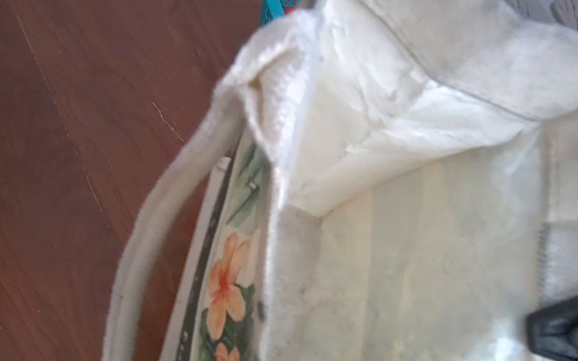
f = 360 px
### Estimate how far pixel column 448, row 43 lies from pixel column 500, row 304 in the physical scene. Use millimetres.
102

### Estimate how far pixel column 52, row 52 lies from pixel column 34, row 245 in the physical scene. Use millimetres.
194

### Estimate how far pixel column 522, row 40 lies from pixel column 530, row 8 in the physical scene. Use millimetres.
562

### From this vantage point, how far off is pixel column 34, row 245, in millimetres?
291

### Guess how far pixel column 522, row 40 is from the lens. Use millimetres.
157

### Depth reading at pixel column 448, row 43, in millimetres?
157

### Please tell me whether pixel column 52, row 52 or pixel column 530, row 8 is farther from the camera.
pixel column 530, row 8

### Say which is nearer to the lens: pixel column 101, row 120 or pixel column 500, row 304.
pixel column 500, row 304

